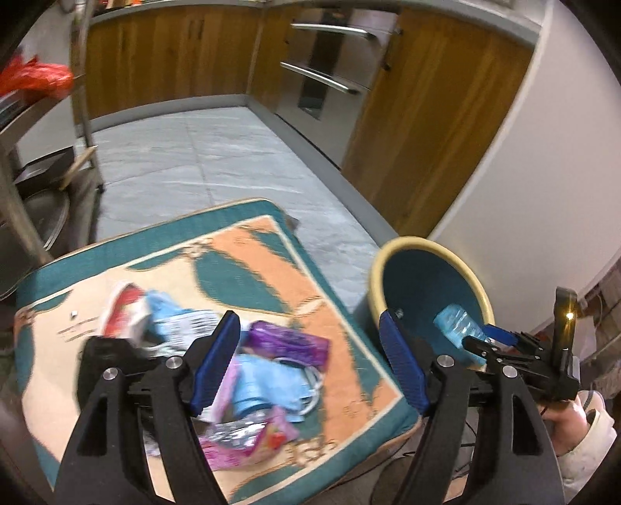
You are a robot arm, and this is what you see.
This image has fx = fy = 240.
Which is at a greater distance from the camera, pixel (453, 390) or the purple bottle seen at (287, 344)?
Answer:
the purple bottle seen at (287, 344)
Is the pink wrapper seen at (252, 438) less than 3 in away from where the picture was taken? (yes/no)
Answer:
no
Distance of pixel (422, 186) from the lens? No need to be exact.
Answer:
55 cm
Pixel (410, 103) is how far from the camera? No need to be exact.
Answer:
49 cm
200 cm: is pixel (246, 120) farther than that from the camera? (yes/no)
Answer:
no
